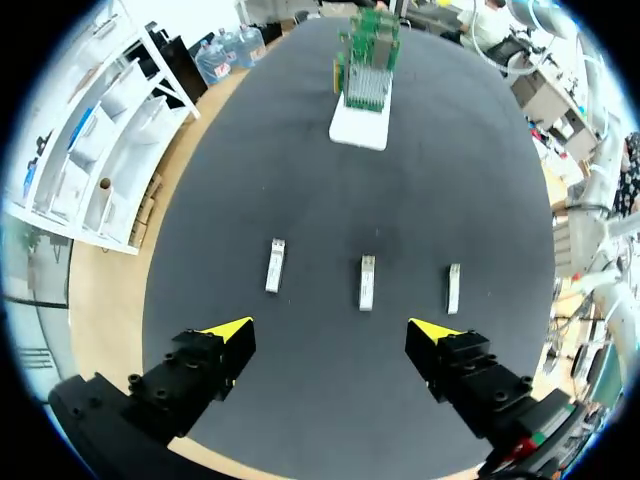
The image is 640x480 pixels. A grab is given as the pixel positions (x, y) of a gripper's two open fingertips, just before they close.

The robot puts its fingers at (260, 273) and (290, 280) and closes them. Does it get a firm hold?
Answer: Yes

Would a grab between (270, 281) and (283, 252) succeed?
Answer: No

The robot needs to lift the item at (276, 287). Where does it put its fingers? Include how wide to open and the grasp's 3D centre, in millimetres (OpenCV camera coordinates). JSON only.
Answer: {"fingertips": [[261, 264], [292, 269]], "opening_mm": 37, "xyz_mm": [-60, 25, 231]}

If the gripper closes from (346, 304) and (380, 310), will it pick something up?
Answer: No

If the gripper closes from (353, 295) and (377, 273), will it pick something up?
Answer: No

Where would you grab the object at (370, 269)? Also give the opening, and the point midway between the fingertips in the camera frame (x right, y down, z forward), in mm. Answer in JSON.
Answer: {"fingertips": [[341, 281], [391, 284]], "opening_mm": 56, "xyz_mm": [40, 42, 226]}

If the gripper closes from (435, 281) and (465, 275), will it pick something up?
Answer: Yes

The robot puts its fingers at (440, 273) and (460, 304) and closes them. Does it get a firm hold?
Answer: No

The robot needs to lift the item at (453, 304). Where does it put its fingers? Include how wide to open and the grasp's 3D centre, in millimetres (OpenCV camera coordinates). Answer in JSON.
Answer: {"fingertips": [[439, 290], [462, 289]], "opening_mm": 35, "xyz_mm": [147, 55, 221]}

